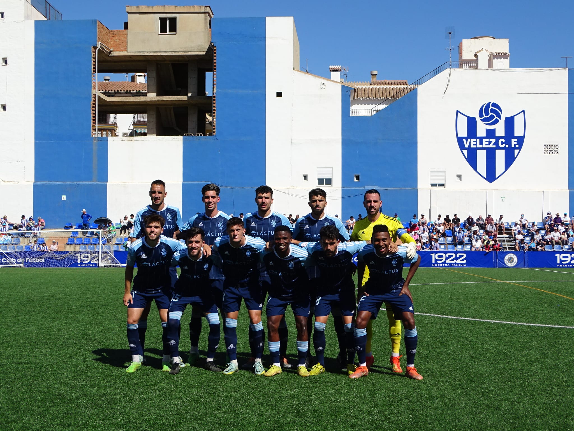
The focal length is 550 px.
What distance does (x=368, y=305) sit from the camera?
6.51 meters

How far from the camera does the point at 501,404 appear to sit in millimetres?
5391

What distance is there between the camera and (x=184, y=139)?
35.4 m

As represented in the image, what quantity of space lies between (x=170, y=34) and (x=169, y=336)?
34289mm

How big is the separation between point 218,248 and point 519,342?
4.80 metres

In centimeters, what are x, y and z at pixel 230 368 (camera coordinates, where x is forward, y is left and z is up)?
(662, 67, -184)

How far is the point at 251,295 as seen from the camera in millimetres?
6844

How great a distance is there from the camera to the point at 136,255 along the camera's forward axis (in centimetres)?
690

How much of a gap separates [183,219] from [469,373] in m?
29.5

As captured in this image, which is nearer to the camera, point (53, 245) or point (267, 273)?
point (267, 273)

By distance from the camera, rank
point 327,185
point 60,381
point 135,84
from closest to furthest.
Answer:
1. point 60,381
2. point 327,185
3. point 135,84

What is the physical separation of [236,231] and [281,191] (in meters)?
28.6

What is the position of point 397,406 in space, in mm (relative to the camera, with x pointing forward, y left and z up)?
(5332, -1065, -1840)

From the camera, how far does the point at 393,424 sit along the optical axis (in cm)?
484

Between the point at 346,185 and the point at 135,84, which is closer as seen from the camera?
the point at 346,185

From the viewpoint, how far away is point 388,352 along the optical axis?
307 inches

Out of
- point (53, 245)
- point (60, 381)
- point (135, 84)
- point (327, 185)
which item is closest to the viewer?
point (60, 381)

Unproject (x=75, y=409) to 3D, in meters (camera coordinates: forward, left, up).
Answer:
(5.22, 2.00, -1.84)

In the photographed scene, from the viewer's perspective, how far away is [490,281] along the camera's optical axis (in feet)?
58.9

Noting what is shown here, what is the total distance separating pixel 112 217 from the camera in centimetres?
3550

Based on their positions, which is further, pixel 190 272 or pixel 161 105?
pixel 161 105

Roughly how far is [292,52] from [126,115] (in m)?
34.8

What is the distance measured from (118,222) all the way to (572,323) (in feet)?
98.6
